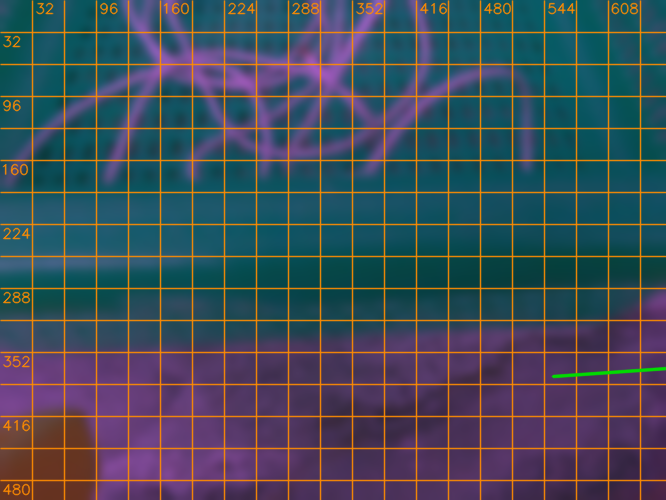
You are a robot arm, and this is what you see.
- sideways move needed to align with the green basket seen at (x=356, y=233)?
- Relative to the jaws, the side-to-side position of the green basket seen at (x=356, y=233) is 0.2 in to the left.
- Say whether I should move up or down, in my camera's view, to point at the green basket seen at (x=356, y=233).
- To point straight at the green basket seen at (x=356, y=233), the robot's hand shifts in its camera picture up.
